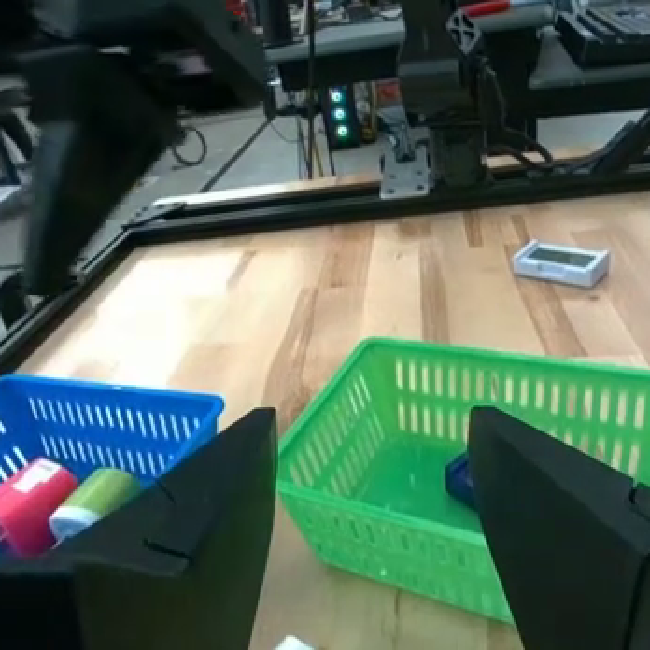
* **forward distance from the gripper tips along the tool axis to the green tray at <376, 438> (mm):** 177
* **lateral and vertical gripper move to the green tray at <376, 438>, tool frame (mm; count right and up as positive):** 18, -107
